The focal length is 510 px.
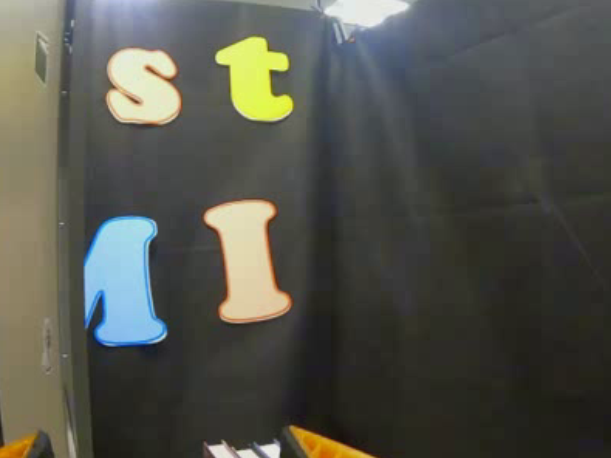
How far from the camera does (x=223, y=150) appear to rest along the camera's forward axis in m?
1.147

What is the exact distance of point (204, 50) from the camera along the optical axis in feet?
3.927

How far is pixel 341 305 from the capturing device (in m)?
1.143

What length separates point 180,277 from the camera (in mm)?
1035

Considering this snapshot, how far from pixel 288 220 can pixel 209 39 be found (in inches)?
22.97

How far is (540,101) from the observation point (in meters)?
0.815

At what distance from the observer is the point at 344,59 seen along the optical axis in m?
1.240

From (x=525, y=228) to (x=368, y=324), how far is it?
1.387 feet

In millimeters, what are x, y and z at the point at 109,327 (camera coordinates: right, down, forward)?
(-393, 234, 937)

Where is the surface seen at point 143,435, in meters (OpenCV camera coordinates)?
(-0.316, 0.505, 0.929)

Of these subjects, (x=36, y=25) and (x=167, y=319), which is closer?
(x=36, y=25)

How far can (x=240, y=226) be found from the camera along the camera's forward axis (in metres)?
1.119

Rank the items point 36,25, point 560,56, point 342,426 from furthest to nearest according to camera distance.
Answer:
point 342,426 > point 560,56 > point 36,25

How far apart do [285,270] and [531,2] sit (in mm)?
857

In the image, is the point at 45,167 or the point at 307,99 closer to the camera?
the point at 45,167

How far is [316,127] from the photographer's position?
1.258 meters

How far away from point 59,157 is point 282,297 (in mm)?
762

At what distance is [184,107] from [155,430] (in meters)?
0.849

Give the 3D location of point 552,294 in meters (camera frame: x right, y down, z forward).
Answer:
(0.435, 0.125, 0.769)

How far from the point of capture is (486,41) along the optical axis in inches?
35.76

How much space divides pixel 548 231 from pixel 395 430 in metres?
0.539

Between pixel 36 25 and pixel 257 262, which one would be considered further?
pixel 257 262

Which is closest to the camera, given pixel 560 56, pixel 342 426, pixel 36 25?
pixel 36 25
